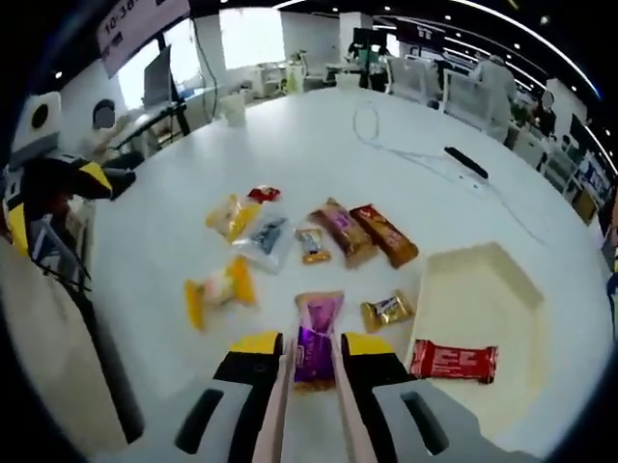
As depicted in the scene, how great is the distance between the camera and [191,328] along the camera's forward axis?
0.156 metres

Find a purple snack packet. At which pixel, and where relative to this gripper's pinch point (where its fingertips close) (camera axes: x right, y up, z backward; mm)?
(318, 337), offset (-8, -9, 5)

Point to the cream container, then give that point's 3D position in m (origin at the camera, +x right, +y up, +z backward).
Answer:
[483, 289], at (0.188, -0.056, -0.162)

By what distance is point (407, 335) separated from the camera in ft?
0.490

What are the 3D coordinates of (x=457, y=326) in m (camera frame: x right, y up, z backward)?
(0.136, -0.082, -0.144)

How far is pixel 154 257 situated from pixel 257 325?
0.174 m

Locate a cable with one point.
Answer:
(383, 146)

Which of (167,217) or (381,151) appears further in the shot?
(381,151)

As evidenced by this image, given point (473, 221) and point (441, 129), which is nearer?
point (473, 221)

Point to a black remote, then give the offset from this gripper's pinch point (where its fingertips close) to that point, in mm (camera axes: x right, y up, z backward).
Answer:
[467, 162], offset (313, 215, -187)

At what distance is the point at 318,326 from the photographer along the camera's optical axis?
0.129 metres

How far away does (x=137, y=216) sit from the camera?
0.864ft

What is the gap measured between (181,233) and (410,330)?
28.5 centimetres

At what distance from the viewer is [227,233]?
8.42 inches

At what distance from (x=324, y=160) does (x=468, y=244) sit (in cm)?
25.1

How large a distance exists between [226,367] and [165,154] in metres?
0.583

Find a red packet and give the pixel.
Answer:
(455, 362)

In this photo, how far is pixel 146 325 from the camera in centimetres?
15.2

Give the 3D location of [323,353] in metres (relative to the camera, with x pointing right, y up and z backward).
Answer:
(0.007, -0.071, -0.113)

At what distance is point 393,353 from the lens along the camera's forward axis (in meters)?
0.076

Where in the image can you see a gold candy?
(387, 311)

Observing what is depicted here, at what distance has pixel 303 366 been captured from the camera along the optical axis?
110mm

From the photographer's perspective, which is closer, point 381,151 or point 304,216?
point 304,216
